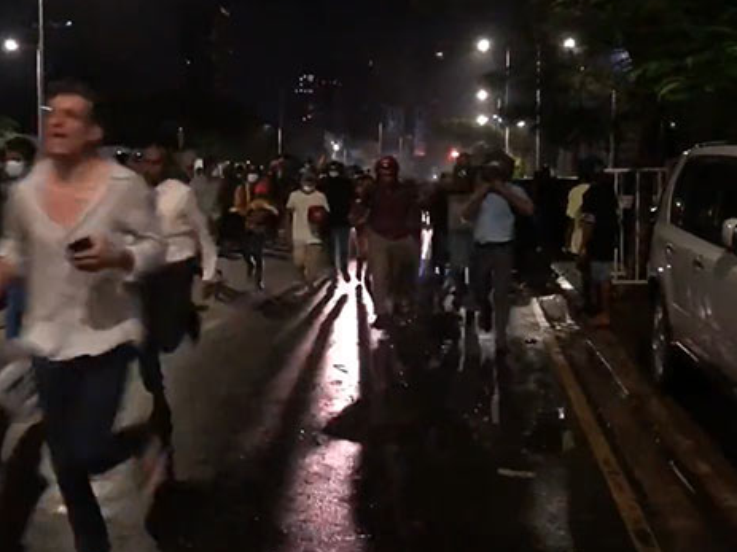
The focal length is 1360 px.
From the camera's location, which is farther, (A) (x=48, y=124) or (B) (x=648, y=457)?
(B) (x=648, y=457)

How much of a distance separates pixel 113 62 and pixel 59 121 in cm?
6264

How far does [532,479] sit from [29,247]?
12.0 ft

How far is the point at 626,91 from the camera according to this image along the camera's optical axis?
56.6ft

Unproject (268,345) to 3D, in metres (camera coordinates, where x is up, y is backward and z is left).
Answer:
(-0.66, -12.71, 0.94)

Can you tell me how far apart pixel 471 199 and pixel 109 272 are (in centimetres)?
750

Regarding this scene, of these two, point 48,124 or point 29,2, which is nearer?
point 48,124

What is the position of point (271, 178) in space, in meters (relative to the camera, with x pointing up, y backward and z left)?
(1.37, -19.14, 1.37)

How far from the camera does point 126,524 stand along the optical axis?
21.0 feet

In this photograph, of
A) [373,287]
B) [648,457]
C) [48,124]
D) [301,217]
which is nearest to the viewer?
[48,124]

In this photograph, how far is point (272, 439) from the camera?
8418 millimetres

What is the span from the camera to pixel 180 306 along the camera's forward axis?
8454 mm

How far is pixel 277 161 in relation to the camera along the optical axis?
21.8 metres

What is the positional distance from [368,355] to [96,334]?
7.51 metres

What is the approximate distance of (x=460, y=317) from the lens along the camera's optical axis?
15.3m

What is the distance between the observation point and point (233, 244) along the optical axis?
22904 mm

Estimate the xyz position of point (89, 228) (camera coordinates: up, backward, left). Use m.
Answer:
(0.17, -4.71, 0.97)

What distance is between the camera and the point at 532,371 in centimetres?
1157

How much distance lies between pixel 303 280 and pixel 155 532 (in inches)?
523

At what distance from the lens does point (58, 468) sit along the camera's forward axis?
4.81 metres

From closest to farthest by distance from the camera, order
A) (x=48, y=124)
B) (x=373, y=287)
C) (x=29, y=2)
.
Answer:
(x=48, y=124) → (x=373, y=287) → (x=29, y=2)

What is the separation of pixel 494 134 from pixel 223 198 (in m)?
40.6

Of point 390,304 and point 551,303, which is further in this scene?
point 551,303
